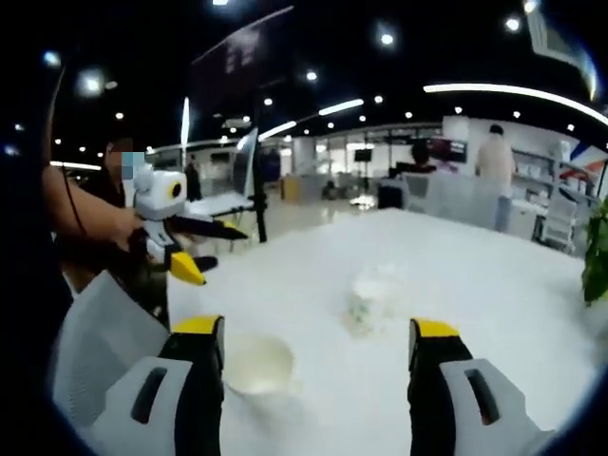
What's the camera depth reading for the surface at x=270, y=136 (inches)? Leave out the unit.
221.6

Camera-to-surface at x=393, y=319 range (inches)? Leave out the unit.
12.4

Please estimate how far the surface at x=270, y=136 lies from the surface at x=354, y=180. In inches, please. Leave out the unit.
116.3

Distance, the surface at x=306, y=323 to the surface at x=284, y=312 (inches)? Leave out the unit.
2.1

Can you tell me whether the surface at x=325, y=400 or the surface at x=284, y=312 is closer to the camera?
surface at x=325, y=400

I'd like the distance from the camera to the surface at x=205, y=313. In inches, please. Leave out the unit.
13.2

